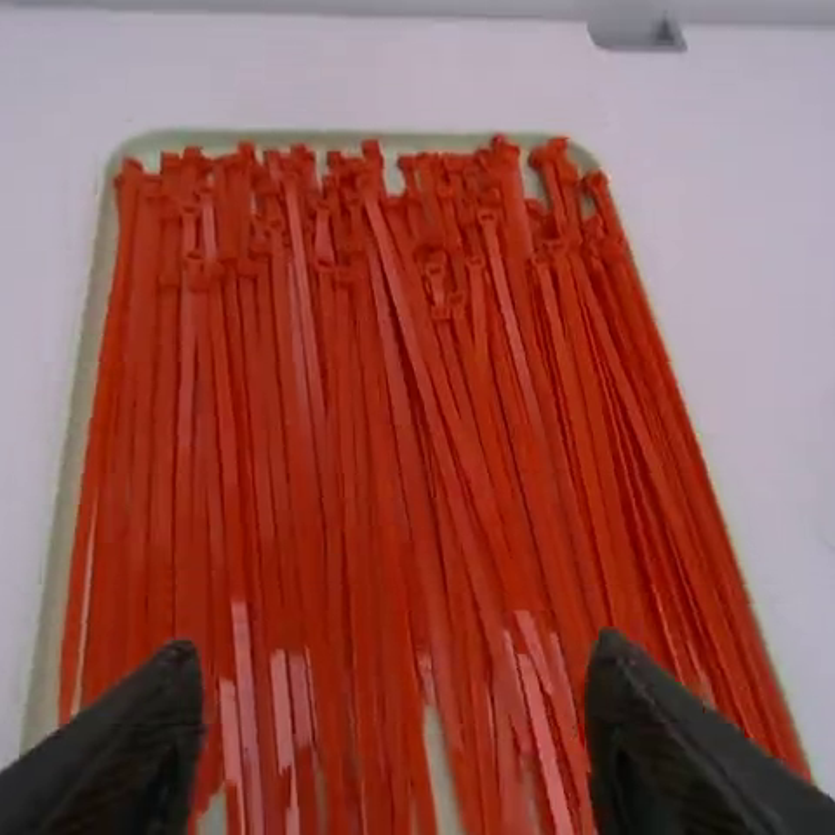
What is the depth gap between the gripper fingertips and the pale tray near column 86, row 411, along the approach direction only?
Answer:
Approximately 18.2 centimetres
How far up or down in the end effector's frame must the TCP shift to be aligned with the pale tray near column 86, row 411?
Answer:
4.5 centimetres down
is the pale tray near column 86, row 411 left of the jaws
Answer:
Yes
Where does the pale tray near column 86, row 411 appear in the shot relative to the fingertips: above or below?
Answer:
Above
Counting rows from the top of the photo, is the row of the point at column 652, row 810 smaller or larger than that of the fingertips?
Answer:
Larger
